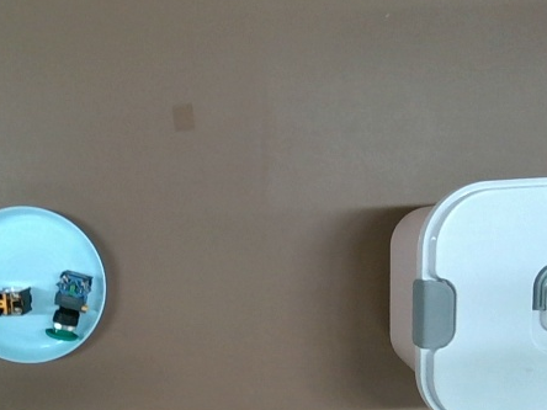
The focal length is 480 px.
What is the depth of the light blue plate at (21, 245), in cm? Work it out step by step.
Actual size ≈ 18.3 cm
Edges: (25, 207), (25, 362)
Size in pixels = 362 − 207 = 155 px
Distance = focal length × actual size ÷ size in pixels = 480 × 18.3 ÷ 155 = 56.7 cm
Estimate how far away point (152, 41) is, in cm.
54.1
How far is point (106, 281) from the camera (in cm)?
57.4
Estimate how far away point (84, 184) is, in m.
0.56
